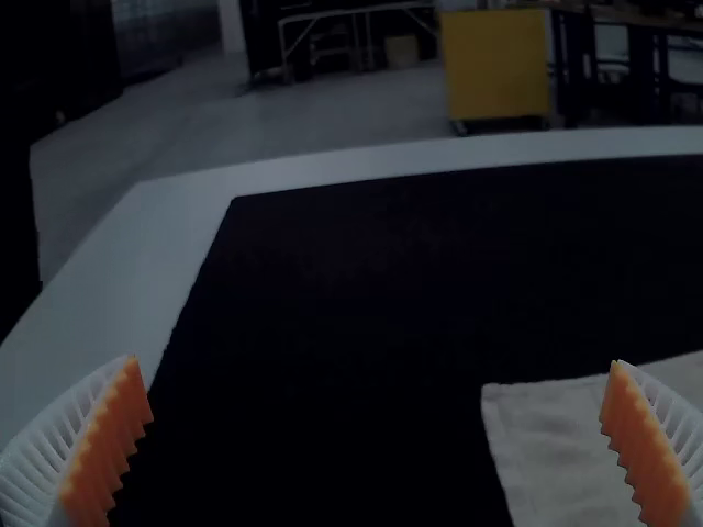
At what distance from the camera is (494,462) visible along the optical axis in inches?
14.35

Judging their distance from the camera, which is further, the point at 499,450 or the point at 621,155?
the point at 621,155

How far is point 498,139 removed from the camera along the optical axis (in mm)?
1050

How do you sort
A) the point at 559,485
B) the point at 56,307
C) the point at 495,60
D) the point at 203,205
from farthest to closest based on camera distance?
1. the point at 495,60
2. the point at 203,205
3. the point at 56,307
4. the point at 559,485

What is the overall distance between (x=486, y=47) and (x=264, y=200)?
11.691 ft

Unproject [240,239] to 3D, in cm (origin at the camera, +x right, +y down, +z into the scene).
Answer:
(-17.3, -4.3, 74.3)

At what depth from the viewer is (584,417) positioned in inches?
15.26

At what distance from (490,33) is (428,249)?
147.26 inches

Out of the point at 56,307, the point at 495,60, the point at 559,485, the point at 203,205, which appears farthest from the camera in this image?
the point at 495,60

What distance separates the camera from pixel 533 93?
4.10 meters

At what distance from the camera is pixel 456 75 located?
4.07 metres

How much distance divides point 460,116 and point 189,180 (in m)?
3.44

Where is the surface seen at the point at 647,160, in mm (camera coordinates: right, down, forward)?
(433, -183, 875)

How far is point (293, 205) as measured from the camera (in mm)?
828

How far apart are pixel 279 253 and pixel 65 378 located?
293 mm

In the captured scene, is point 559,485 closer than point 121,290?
Yes

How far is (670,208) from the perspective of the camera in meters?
0.69

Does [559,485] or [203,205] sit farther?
[203,205]

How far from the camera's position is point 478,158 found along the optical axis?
3.133ft

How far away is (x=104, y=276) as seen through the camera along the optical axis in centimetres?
69.8

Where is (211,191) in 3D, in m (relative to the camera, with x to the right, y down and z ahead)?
(-0.272, -0.135, 0.948)

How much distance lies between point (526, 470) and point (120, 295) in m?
0.50

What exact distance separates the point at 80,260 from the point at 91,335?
0.24 m
